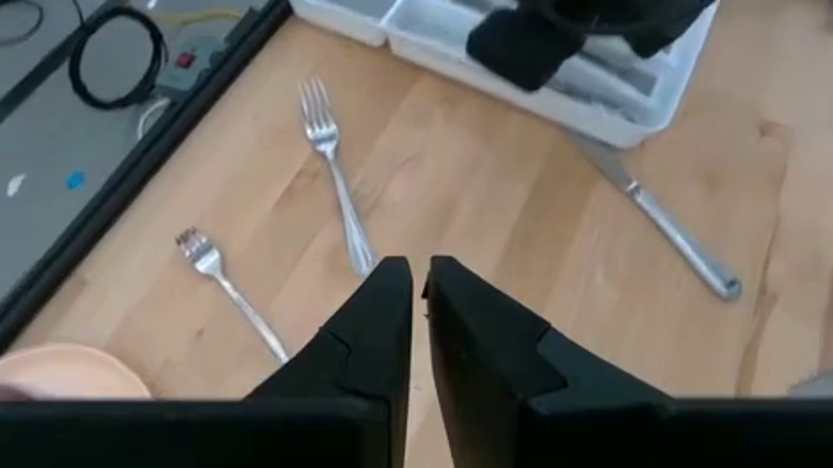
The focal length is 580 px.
| the silver fork @ (195, 244) left-right offset from the gripper axis | Left: 15.7 cm. |
| fingertip plane to the knife @ (726, 285) | 29.2 cm. |
| the knife @ (726, 285) left or right of hand | Right. |
| forward gripper travel left to the silver fork @ (195, 244) | 33.4 cm. |
